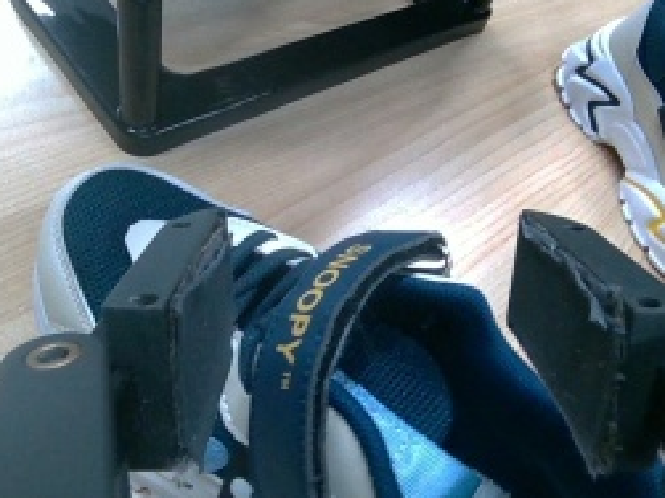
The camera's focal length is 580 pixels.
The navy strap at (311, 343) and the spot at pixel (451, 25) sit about 30.7cm from each other.
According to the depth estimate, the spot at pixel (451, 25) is 36.7cm from the camera.
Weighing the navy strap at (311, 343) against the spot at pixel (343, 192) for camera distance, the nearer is the navy strap at (311, 343).
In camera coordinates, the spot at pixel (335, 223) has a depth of 27.1cm.
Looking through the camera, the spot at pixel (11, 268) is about 21.9cm away.
